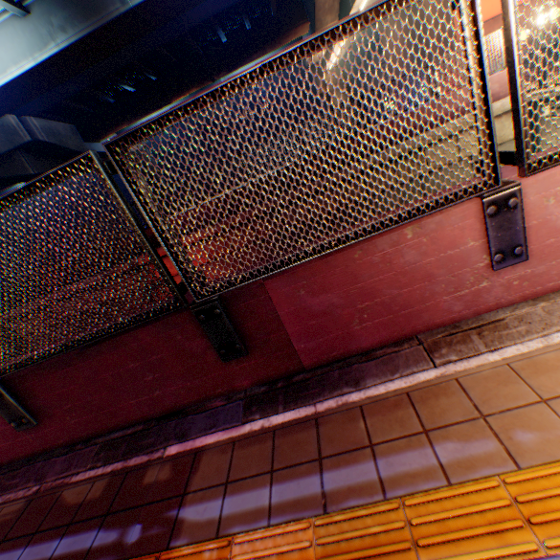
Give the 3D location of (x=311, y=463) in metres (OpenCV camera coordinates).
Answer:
(0.21, 1.21, 2.01)

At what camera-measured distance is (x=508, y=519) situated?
4.52 feet

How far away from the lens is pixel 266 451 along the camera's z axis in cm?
224

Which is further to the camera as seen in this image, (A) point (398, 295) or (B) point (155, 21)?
(B) point (155, 21)

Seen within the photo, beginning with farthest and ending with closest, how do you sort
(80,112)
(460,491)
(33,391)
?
(80,112), (33,391), (460,491)

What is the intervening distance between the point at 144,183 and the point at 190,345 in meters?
1.37

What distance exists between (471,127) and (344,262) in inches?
486

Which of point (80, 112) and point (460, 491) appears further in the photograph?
point (80, 112)

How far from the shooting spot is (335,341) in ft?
8.67

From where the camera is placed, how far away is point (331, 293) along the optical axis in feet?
8.07

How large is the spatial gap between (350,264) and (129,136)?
5.63 feet

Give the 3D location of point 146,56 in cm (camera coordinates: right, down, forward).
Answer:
(-802, -1343, 1868)

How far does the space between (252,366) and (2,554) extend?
237 centimetres

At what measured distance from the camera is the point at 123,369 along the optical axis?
283cm

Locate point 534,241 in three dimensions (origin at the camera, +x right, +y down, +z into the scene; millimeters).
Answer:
(1879, -280, 2242)

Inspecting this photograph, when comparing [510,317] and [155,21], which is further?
[155,21]

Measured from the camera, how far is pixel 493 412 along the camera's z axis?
1.82 metres

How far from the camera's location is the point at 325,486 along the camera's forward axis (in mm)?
1840

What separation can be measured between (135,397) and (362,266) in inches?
96.9

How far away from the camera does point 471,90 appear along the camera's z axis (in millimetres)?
1735

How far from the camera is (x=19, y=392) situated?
118 inches

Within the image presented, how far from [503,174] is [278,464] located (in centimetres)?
270

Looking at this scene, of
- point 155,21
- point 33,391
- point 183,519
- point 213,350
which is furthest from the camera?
point 155,21
